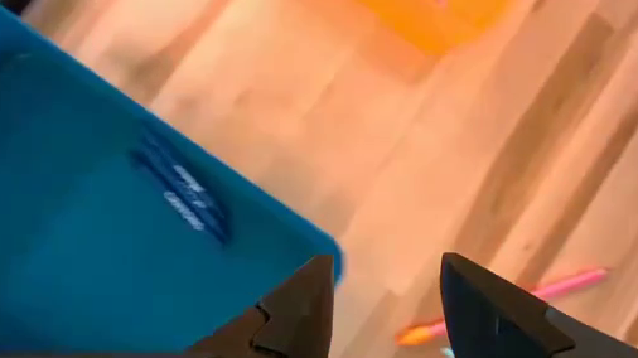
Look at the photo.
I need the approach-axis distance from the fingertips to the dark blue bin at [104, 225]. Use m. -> Roughly 0.153 m ahead of the tips.
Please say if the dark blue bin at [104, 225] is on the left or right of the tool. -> Going by the photo, left.
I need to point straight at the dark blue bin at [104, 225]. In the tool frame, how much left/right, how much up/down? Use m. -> It's 0.180 m to the left and 0.051 m down.
